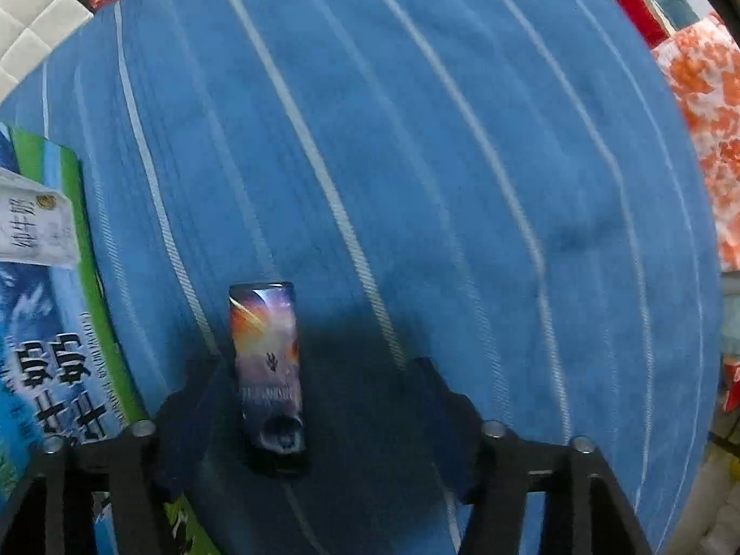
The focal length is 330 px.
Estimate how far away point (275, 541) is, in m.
0.122
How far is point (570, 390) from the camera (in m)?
0.109
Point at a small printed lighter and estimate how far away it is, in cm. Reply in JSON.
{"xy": [269, 358], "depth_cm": 10.3}
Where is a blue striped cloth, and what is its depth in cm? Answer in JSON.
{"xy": [428, 126], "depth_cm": 11.2}
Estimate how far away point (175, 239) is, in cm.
12.1
